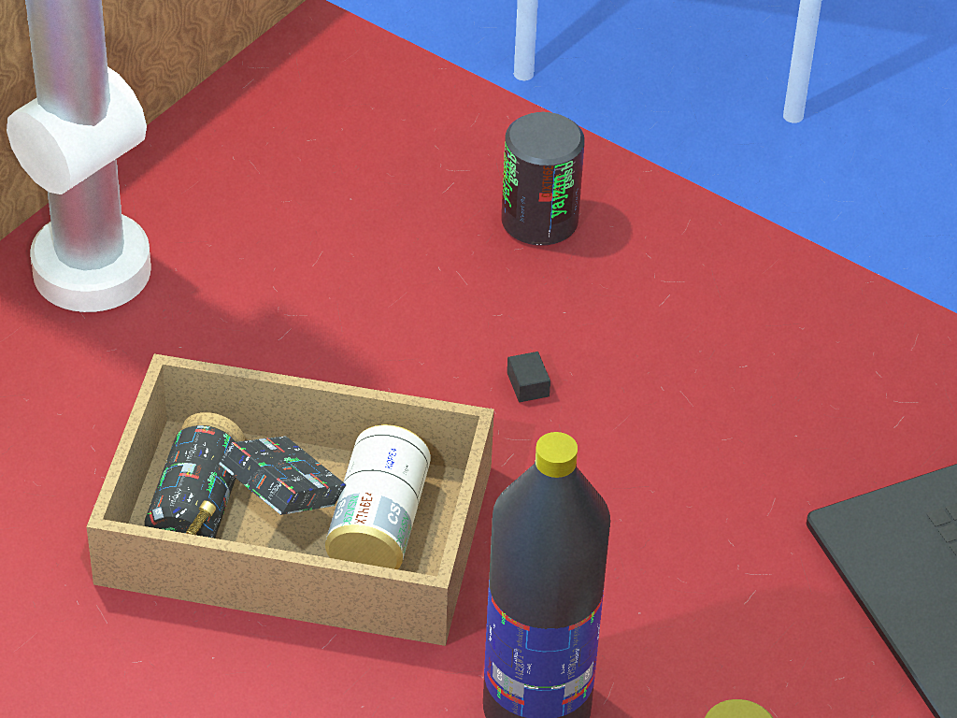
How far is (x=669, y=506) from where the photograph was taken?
7.435ft

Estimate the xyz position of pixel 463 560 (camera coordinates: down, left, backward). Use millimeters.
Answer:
(168, 13, -2183)

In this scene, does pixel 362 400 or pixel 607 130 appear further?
pixel 607 130

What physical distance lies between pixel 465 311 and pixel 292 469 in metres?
0.326

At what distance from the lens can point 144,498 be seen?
7.383ft

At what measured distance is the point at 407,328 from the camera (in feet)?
7.891

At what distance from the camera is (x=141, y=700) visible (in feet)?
6.913

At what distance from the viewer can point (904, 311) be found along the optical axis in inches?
96.04

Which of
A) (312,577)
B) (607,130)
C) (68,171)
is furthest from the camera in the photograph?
(607,130)

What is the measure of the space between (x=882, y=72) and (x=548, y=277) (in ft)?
4.516

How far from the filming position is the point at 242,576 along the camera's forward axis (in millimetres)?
2140

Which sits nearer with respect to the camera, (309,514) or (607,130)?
(309,514)

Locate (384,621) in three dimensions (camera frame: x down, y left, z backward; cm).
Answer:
(21.5, 7.7, -214.7)

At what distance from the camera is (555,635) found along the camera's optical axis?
1980 mm

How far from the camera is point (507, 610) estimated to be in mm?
1976

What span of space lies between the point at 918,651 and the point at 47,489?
2.465 ft

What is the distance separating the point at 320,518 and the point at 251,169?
1.482 feet
